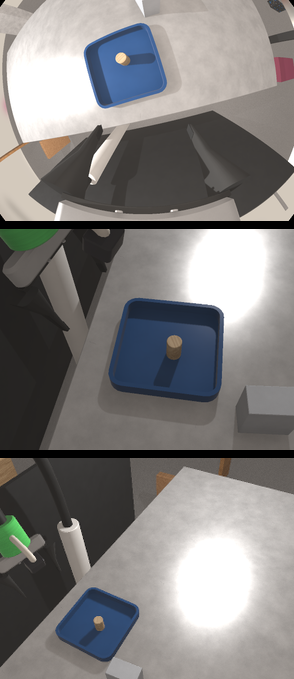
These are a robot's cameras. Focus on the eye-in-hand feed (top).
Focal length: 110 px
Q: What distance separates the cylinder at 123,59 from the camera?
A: ~24.3 cm.
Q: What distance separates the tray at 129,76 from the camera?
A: ~29.5 cm.
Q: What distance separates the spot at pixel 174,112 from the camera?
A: ~31.5 cm.
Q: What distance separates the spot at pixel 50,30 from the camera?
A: ~26.0 cm.
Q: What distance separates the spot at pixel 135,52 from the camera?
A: ~27.7 cm.
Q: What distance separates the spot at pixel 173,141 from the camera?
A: ~78.7 cm.
